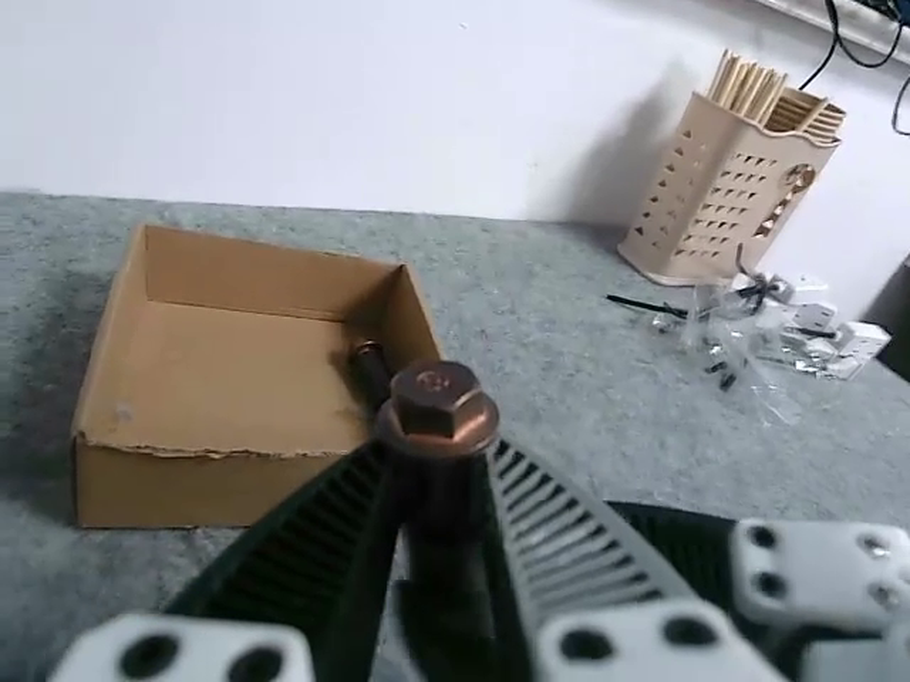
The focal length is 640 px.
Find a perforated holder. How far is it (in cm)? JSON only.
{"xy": [732, 176], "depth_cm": 57.5}
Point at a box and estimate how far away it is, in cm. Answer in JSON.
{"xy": [215, 363], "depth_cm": 32.4}
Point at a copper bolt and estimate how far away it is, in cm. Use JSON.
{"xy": [438, 405], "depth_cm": 11.2}
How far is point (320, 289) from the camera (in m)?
0.378
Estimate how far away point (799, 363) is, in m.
0.550
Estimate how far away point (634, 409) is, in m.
0.441
